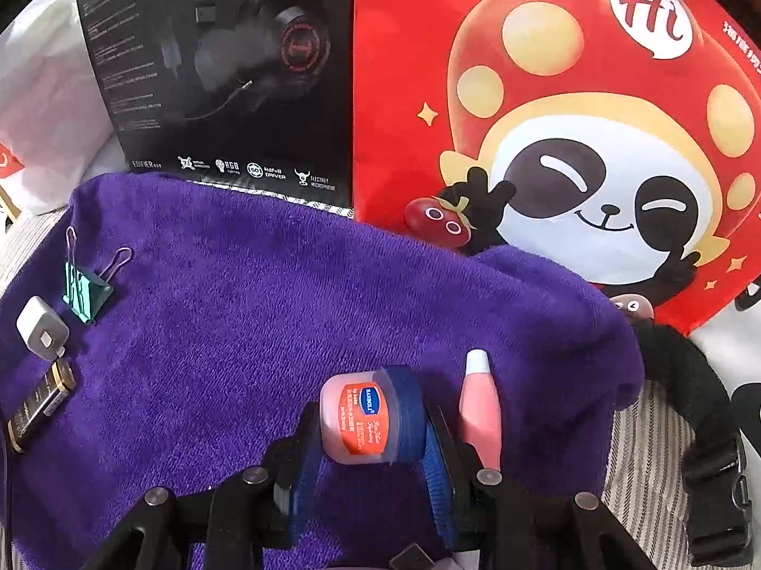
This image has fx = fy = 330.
Moving the blue-capped orange-labelled balm tub at pixel (372,414) toward the purple terry towel at pixel (244,300): is that a move to the left or to the right in this view?
(1) left
(2) right
1
Does the blue-capped orange-labelled balm tub at pixel (372,414) measure under 3.3 inches across?
(1) Yes
(2) No
1
In the image, should the purple terry towel at pixel (244,300) move up or down to reach the blue-capped orange-labelled balm tub at pixel (372,414)?
(1) up
(2) down
2
